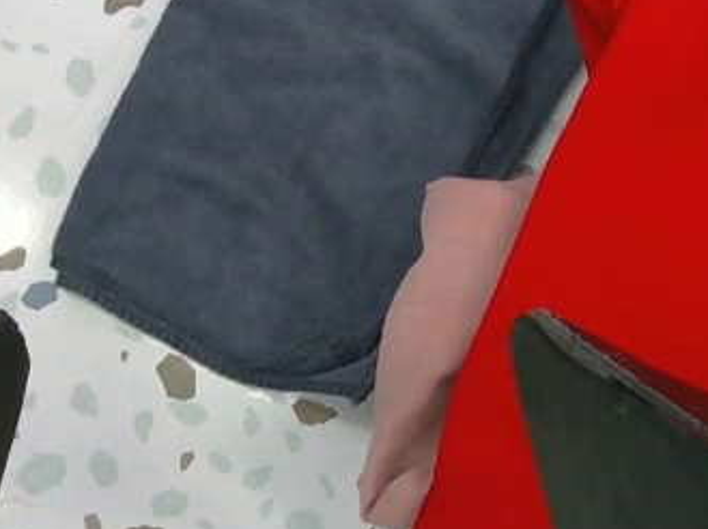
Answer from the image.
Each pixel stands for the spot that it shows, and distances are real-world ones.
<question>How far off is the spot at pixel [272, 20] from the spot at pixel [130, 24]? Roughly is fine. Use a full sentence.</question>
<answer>distance from the spot at pixel [130, 24] to the spot at pixel [272, 20] is roughly 3 in</answer>
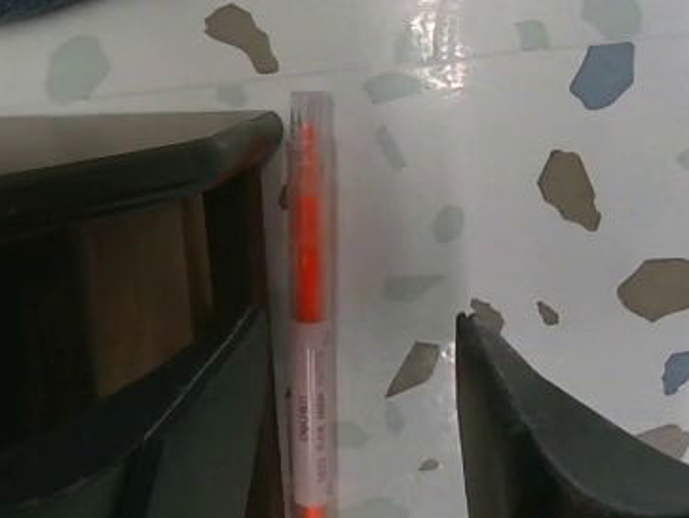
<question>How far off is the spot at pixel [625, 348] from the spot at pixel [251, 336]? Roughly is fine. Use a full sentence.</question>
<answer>distance from the spot at pixel [251, 336] to the spot at pixel [625, 348] is roughly 4 in</answer>
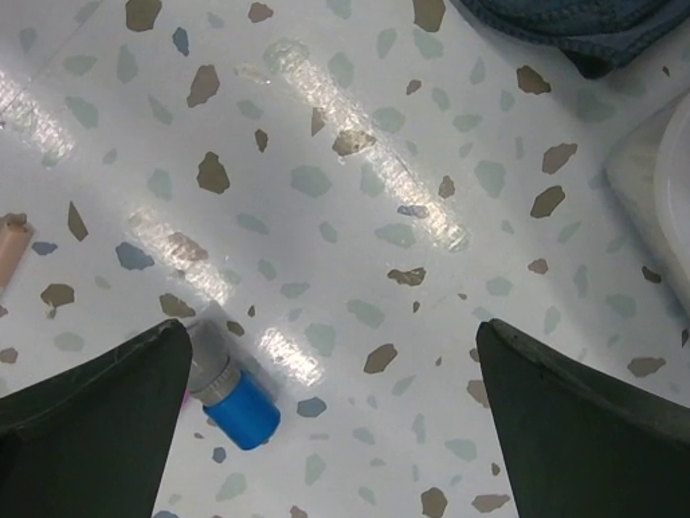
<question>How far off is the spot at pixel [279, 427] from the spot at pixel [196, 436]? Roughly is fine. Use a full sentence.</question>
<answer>distance from the spot at pixel [196, 436] to the spot at pixel [279, 427] is roughly 2 in</answer>
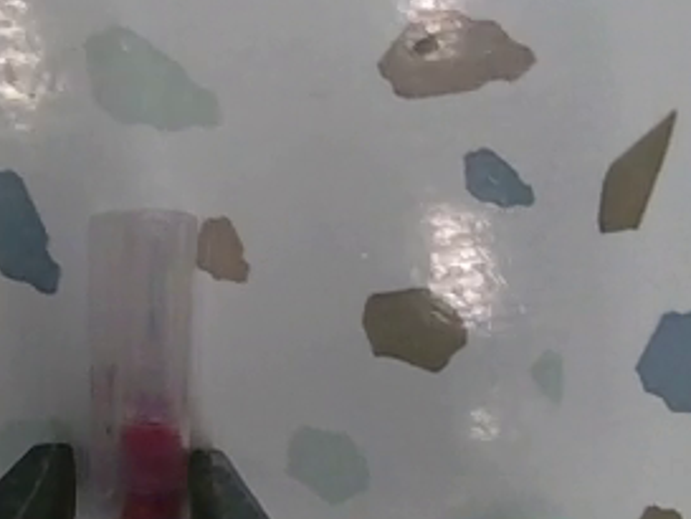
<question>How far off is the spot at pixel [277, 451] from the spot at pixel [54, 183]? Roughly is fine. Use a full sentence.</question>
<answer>distance from the spot at pixel [54, 183] to the spot at pixel [277, 451] is roughly 2 in</answer>
